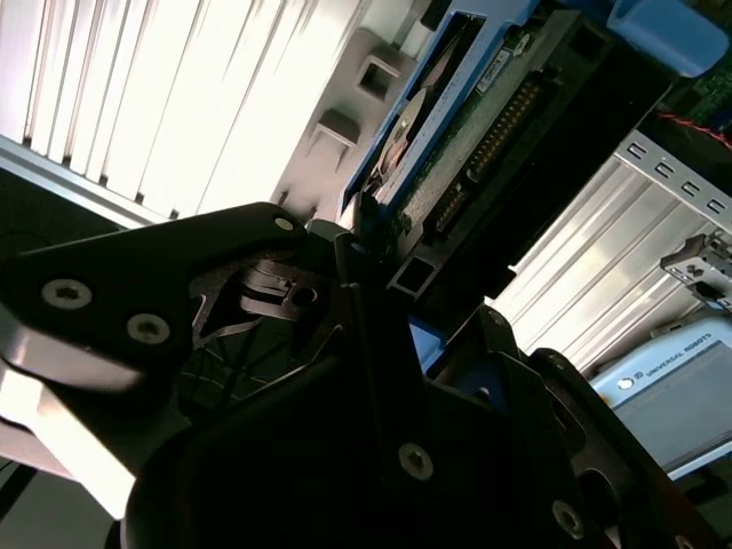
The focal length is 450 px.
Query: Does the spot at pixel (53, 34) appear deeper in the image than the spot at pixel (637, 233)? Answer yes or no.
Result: no
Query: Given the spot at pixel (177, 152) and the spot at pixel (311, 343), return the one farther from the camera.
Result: spot at pixel (177, 152)
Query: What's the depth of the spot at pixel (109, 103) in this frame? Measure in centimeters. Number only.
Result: 43.6
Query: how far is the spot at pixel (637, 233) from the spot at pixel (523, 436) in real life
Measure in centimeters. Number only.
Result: 47.5
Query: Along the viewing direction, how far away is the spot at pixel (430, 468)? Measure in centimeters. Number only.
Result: 6.9
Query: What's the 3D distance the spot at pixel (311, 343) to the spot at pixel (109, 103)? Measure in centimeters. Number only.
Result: 44.4
